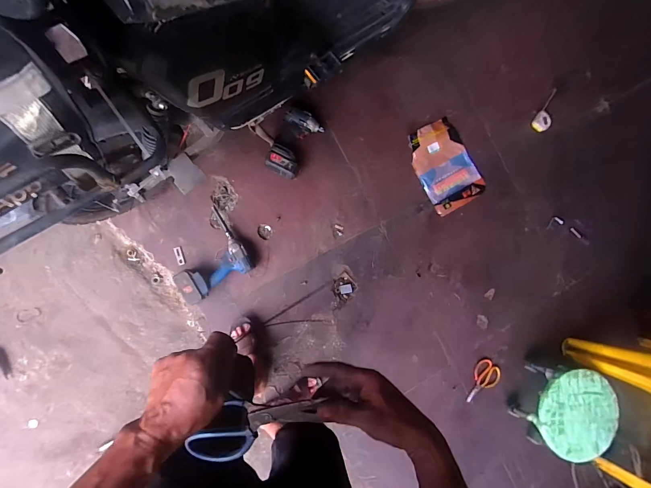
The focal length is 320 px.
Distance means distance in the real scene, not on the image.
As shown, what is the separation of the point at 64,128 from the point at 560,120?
1.534m

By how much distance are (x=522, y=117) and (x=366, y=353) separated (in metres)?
1.137

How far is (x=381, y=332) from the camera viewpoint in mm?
1150

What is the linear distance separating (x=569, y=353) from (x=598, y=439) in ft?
0.877

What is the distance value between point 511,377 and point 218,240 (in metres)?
1.173

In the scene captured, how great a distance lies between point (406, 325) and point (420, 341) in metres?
0.074

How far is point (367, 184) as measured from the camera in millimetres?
1169

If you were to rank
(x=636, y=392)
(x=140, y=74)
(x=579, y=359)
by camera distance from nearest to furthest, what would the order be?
(x=140, y=74)
(x=636, y=392)
(x=579, y=359)

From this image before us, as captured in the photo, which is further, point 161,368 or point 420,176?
point 420,176

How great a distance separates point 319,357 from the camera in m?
1.114

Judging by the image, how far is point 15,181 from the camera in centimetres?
32.7

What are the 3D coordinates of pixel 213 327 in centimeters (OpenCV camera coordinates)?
(-37.9, 28.5, 107.9)

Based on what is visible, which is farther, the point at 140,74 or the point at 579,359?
the point at 579,359

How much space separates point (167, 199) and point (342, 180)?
60.7 centimetres

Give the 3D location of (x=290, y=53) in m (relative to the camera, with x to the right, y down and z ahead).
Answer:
(-0.087, -0.469, 0.783)

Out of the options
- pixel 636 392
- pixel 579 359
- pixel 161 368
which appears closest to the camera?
pixel 161 368

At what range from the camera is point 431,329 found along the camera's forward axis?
1164mm

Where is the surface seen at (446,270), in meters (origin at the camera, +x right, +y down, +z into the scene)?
(0.454, 0.099, 1.198)

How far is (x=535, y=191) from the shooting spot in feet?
3.918

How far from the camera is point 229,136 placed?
41.93 inches

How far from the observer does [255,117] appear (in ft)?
2.903

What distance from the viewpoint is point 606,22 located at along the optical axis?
109.8 centimetres
